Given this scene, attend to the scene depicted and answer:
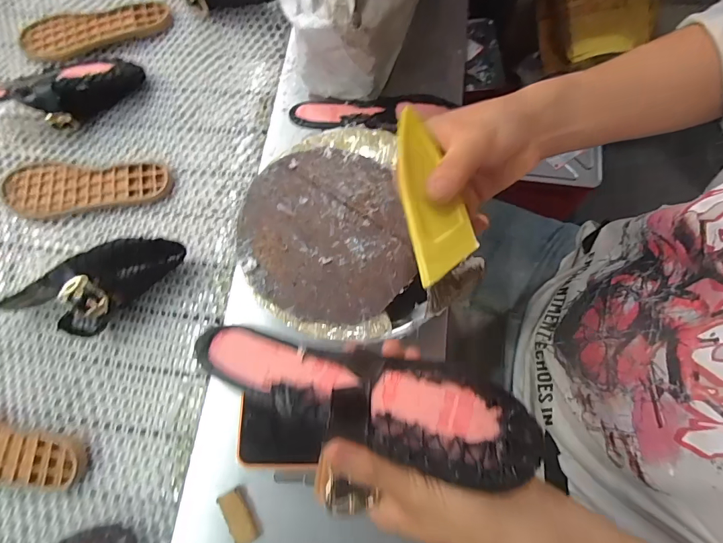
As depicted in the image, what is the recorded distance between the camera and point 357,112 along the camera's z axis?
452 millimetres

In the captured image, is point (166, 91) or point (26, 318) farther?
point (166, 91)

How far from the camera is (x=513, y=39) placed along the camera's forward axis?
1203 mm

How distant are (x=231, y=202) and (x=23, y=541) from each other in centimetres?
41.8

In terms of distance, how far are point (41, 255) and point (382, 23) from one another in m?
0.49

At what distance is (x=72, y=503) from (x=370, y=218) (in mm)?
431

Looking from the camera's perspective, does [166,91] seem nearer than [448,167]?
No

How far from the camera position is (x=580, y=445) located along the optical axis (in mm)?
381

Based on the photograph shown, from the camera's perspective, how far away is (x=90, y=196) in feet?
1.66

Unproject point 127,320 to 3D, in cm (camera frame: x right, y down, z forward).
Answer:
(-27.8, 5.8, 47.0)

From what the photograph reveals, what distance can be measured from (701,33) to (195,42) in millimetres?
596

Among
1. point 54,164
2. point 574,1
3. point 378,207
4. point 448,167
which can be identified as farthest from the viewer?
point 574,1

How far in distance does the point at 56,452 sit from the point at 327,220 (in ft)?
1.24

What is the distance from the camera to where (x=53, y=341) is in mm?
467

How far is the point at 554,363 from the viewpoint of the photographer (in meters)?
0.43

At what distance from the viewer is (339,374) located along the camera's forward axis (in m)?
0.25

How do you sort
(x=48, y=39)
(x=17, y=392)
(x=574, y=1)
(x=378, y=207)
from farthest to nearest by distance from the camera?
(x=574, y=1), (x=48, y=39), (x=17, y=392), (x=378, y=207)

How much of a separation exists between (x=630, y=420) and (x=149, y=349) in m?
0.48

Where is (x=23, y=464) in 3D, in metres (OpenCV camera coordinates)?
(-0.352, 0.200, 0.415)

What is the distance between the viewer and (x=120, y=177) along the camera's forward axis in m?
0.51

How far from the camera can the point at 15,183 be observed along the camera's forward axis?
0.52 metres

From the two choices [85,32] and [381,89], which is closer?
[381,89]

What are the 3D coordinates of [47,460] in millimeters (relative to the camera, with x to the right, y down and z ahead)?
(-330, 198, 419)
